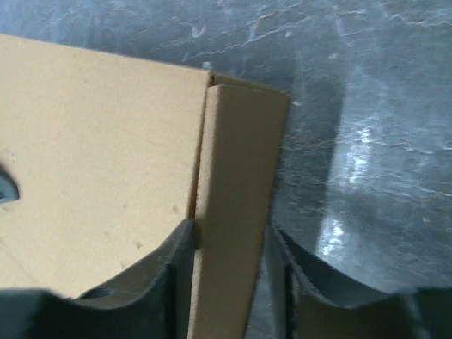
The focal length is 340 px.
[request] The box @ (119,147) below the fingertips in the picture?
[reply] no
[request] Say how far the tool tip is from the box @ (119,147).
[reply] 8.1 cm
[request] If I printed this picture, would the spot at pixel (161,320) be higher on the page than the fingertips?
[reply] no
